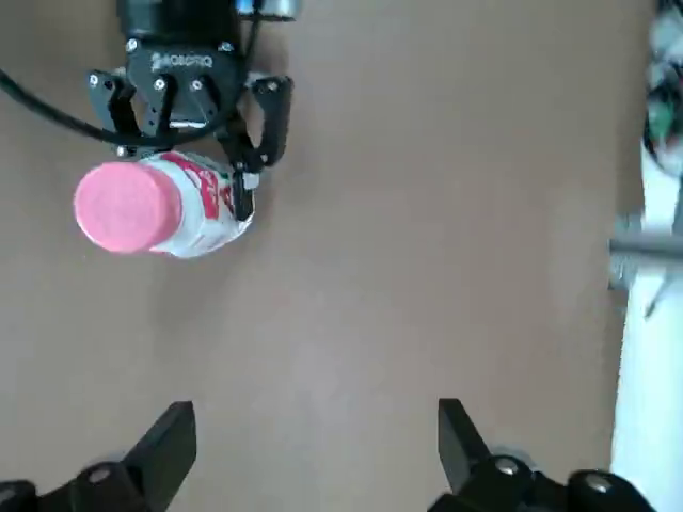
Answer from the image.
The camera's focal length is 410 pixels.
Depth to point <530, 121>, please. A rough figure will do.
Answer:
The camera's distance to point <530, 121> comes out to 43 cm.
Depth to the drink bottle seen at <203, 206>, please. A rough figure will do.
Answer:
The camera's distance to the drink bottle seen at <203, 206> comes out to 25 cm.
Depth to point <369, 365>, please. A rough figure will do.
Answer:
The camera's distance to point <369, 365> comes out to 43 cm.
